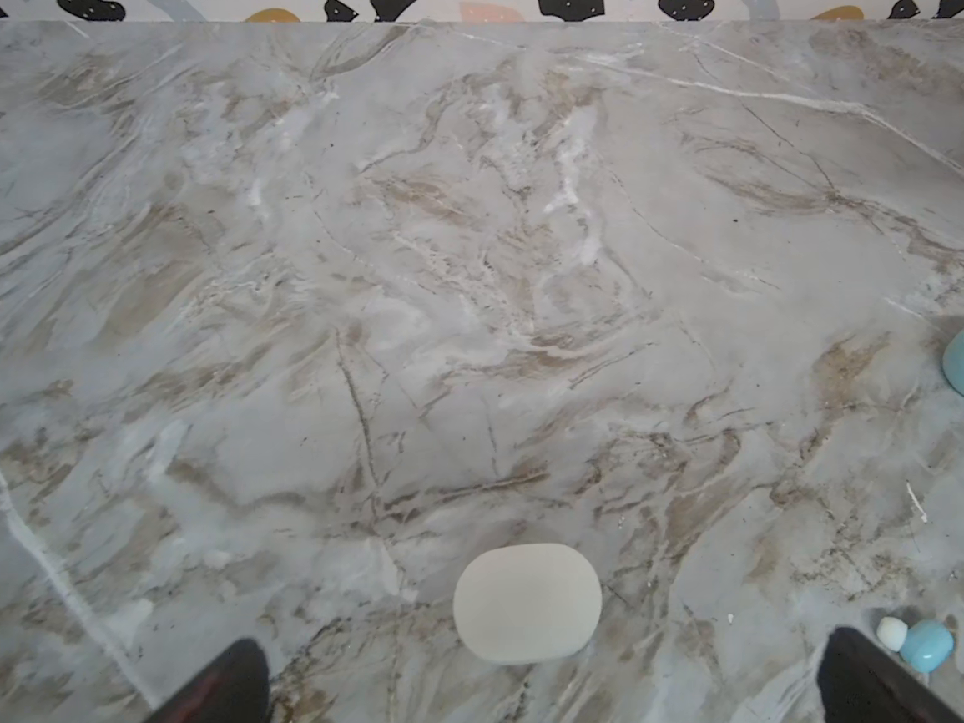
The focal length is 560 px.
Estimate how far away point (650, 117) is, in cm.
41.2
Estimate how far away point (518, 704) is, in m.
0.224
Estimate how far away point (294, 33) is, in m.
0.451
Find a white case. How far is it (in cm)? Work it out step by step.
Position in the image: (525, 603)
Opposite edges: (452, 611), (602, 597)
Size in the image = √((602 - 452)² + (611 - 597)²) = 151 px
Real size ≈ 5.9 cm
Depth = focal length × real size / size in the image = 560 × 5.9 / 151 = 21.9 cm
